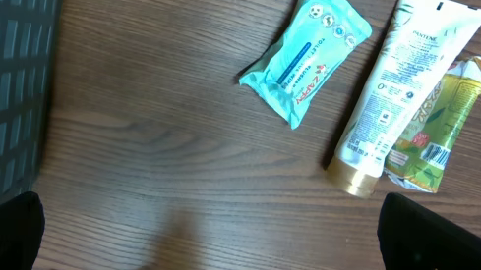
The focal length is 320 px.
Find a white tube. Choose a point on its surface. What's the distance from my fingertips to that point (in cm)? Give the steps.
Where the fingertips would meet: pixel (202, 211), depth ≈ 9.5 cm
White tube: pixel (396, 79), depth ≈ 30.7 cm
Ahead = object depth - fingertip depth = 30.7 - 9.5 = 21.2 cm
Right of the fingertips ≈ 18.6 cm
Down from the fingertips ≈ -5.2 cm
Distance = √(ahead² + right² + down²) = √(21.2² + 18.6² + (-5.2)²) = 28.7 cm
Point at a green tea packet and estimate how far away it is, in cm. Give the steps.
Pixel: (436, 121)
Edge pixels: (403, 187), (480, 57)
Apparent span = √((480 - 403)² + (187 - 57)²) = 151 px
Real span ≈ 14.1 cm
Distance = focal length × real span / apparent span = 320 × 14.1 / 151 = 29.9 cm
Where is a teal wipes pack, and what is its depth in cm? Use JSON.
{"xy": [305, 49], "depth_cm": 30.5}
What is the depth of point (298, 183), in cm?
36.0
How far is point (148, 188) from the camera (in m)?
0.361
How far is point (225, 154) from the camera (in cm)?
35.5
